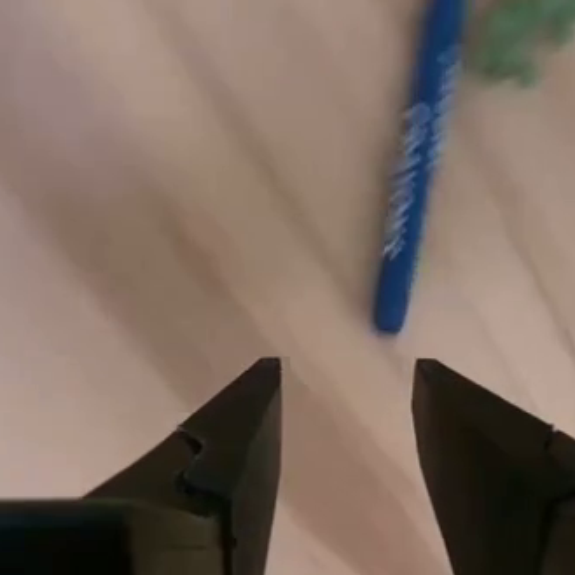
What is the two-direction offset between the gripper axis and the blue pen? Tell me briefly.
=> 1.7 centimeters to the right and 5.9 centimeters up.
How far does the hand need to go straight ahead to be even with the blue pen? Tell me briefly.
=> The blue pen: 2.7 centimeters.
